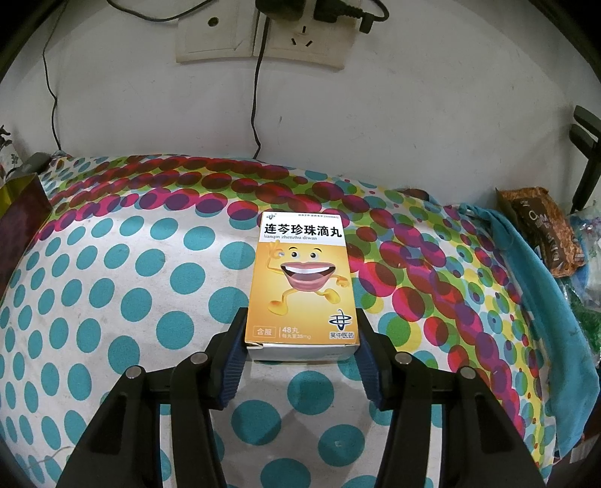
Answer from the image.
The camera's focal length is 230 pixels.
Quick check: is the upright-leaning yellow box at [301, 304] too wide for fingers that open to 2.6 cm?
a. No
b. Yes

b

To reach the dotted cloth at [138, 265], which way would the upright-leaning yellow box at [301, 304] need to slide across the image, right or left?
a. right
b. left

b

